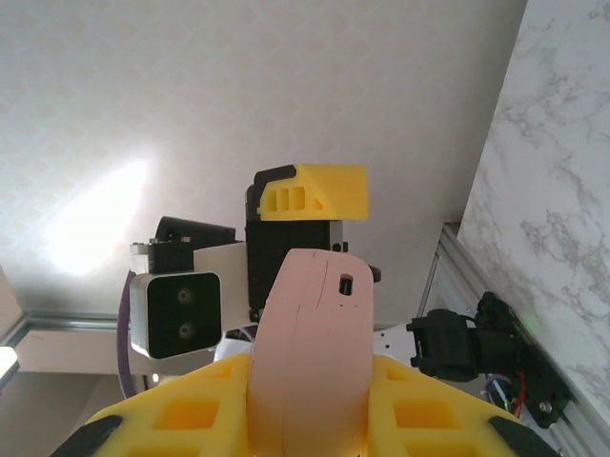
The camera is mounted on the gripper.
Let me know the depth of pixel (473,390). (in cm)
64.8 centimetres or so.
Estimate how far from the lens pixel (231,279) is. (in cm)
Looks like 21.9 centimetres.
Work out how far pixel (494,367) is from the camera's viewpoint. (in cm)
50.2 centimetres or so.
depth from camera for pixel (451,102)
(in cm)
It's about 67.1 centimetres away.
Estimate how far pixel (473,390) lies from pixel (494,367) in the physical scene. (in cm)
They're about 17.7 centimetres apart.
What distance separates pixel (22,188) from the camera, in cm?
The depth is 69.9 centimetres.
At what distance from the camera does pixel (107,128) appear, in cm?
It's about 65.4 centimetres away.
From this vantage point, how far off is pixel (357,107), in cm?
I'd estimate 66.4 centimetres.
